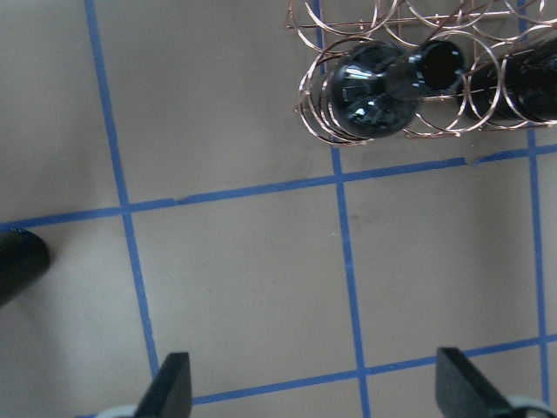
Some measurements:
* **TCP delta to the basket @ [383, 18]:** 10.1 cm right; 24.1 cm up; 30.5 cm forward
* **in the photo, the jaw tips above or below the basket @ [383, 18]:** below
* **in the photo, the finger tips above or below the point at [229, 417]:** above
